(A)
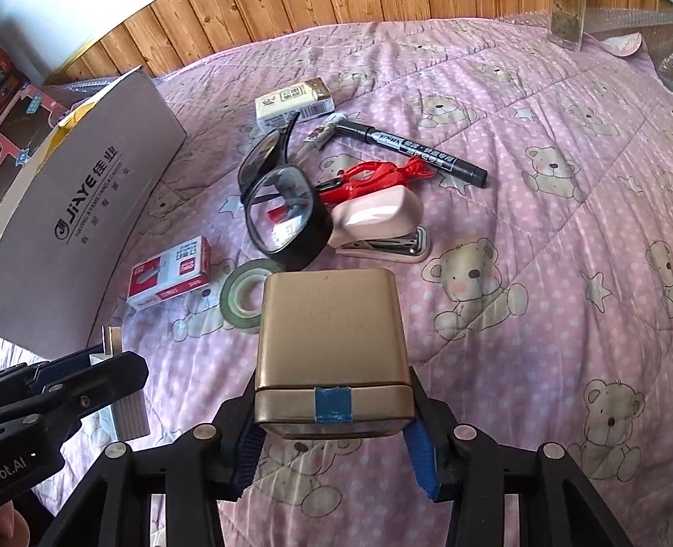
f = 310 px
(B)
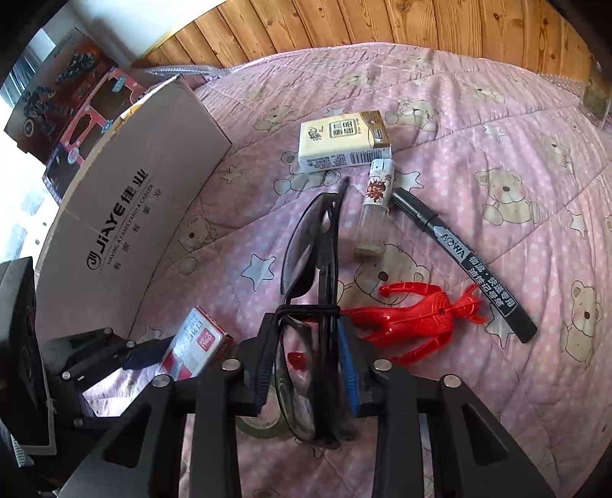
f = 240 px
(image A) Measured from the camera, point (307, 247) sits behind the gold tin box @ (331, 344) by eight centimetres.
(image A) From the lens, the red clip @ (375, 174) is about twenty-one centimetres away.
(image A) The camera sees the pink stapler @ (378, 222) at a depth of sixteen centimetres.
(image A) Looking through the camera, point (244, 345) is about eighteen centimetres away.
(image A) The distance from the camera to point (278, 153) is twenty-one centimetres.
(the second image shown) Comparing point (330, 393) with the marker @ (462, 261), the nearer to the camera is point (330, 393).
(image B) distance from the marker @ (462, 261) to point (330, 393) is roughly eleven centimetres
